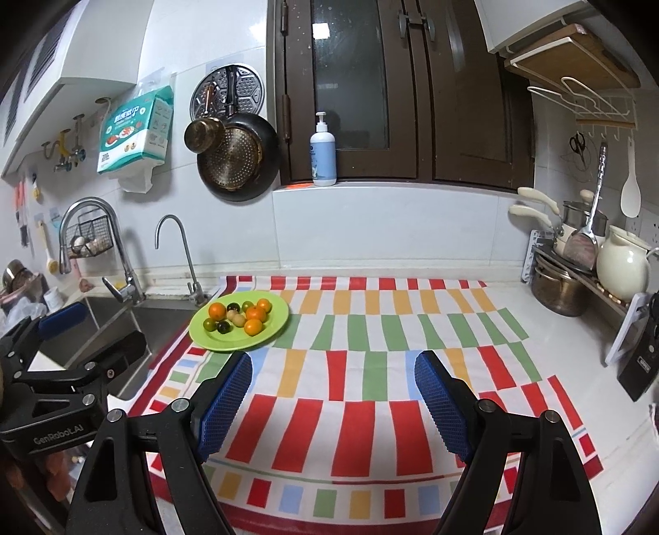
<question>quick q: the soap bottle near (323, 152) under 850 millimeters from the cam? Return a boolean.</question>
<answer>true</answer>
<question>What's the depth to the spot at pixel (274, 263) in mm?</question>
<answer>671 millimeters</answer>
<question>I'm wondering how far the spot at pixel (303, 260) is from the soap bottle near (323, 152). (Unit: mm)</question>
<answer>283 millimeters</answer>
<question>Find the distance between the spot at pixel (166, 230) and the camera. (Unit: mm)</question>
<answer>640 millimeters</answer>
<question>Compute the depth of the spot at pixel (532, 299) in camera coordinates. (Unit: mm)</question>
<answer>531 millimeters</answer>
